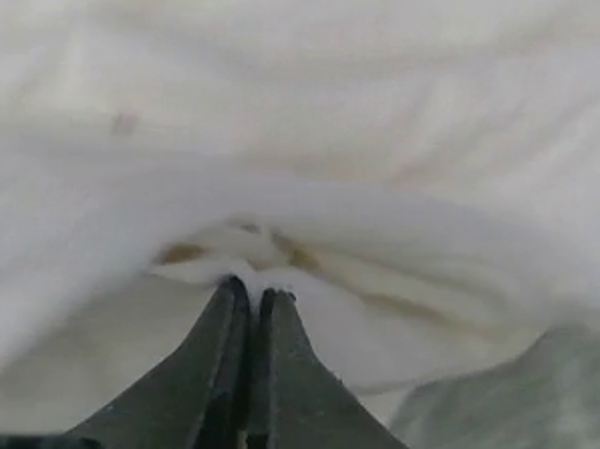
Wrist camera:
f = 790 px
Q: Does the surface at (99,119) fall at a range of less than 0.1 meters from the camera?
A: nope
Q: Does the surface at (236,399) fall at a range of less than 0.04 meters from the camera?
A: nope
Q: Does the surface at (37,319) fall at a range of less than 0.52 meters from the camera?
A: yep
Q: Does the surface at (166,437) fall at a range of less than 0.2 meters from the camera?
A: yep
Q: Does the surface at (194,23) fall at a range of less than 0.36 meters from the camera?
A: yep
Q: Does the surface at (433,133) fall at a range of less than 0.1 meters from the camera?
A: nope
